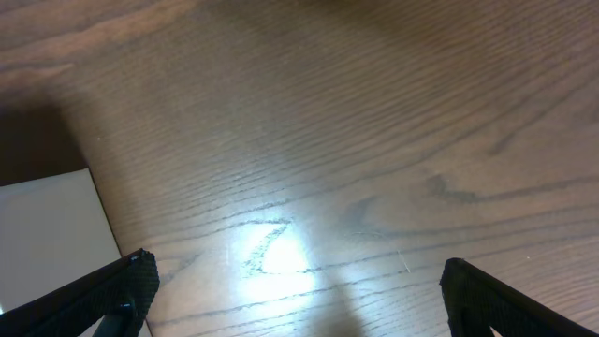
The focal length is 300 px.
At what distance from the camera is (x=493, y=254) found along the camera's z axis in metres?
0.262

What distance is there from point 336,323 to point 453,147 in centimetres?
18.9

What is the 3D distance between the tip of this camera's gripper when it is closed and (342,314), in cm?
21.6

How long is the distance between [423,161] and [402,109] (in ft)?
0.149

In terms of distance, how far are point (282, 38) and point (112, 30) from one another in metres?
0.128

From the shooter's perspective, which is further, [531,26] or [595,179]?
[595,179]

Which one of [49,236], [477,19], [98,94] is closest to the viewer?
[477,19]

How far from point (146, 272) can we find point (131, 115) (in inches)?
7.45

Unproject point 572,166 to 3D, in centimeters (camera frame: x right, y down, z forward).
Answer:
(22.2, -0.1, 24.2)

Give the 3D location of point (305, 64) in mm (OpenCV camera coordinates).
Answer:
(7, -78, 230)

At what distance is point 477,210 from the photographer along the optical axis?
0.253m

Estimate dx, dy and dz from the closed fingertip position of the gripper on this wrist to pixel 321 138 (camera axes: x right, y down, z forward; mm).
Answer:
(20, -58, 148)

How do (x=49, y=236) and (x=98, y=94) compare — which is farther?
(x=49, y=236)

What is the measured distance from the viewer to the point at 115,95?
239 millimetres

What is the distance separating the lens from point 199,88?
0.236 metres

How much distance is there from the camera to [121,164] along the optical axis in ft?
0.828

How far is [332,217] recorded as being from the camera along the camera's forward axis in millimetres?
258

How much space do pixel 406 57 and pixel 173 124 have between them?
188 mm

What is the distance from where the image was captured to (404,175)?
0.248 m

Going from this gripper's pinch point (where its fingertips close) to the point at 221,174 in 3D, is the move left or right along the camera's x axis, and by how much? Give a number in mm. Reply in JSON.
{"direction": "left", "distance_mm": 62}

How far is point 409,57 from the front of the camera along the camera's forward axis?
22.6 cm

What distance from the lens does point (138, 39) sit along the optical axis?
0.228 metres

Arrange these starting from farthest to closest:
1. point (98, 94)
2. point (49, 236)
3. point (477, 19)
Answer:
point (49, 236) > point (98, 94) > point (477, 19)

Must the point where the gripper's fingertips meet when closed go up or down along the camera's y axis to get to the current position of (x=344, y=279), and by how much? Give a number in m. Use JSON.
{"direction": "down", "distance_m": 0.066}

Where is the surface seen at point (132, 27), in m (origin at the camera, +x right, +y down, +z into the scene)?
(-0.124, -0.105, 0.226)

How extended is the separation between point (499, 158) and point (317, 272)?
0.179 meters

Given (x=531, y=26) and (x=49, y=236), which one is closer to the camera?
(x=531, y=26)
